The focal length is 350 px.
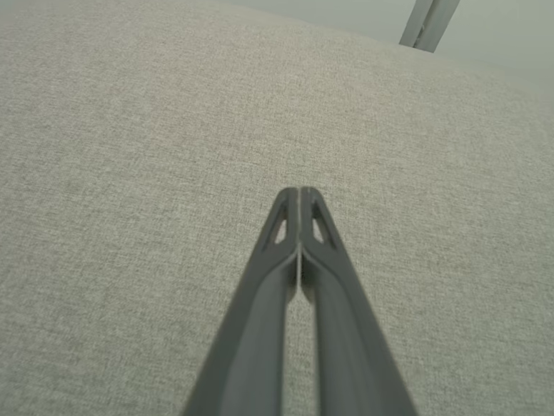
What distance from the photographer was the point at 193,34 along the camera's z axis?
1.009ft

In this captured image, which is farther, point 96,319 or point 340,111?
point 340,111

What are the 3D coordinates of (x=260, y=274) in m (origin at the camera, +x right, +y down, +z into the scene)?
(-0.003, 0.014, 0.074)

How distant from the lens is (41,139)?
0.198 metres

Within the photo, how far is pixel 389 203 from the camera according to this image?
8.17 inches

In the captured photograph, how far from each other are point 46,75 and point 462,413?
31.3cm

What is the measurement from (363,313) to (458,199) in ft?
0.608

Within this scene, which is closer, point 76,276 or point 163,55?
point 76,276

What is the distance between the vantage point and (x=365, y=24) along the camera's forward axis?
65.2 cm

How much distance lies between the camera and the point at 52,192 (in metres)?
0.177

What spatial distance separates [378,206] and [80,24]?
0.299 metres

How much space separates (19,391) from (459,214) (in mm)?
231

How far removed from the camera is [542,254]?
0.201 metres

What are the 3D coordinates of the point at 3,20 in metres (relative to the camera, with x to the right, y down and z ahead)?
(-0.244, -0.166, 0.294)

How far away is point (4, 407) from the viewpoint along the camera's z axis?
4.97 inches

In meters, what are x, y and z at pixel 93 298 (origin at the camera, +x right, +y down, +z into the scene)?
(-0.076, 0.038, 0.151)

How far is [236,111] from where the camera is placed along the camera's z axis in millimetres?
239

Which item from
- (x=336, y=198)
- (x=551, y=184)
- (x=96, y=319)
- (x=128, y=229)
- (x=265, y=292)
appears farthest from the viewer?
(x=551, y=184)

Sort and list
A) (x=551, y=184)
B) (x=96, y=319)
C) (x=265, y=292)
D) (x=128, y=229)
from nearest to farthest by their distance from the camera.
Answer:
(x=265, y=292) < (x=96, y=319) < (x=128, y=229) < (x=551, y=184)

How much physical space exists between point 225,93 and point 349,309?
21.7cm

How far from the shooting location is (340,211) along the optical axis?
0.198 m

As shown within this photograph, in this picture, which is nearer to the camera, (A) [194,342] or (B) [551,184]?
(A) [194,342]

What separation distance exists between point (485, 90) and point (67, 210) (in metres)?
0.372
